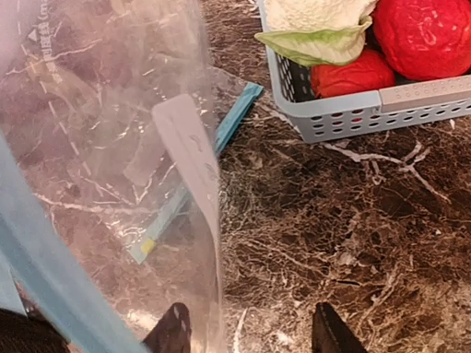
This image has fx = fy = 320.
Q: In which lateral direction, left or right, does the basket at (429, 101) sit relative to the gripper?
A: Right, I think.
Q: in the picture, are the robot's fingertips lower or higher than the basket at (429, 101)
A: The robot's fingertips are lower in the picture.
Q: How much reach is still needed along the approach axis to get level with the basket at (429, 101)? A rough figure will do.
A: 4 in in the pointing direction.
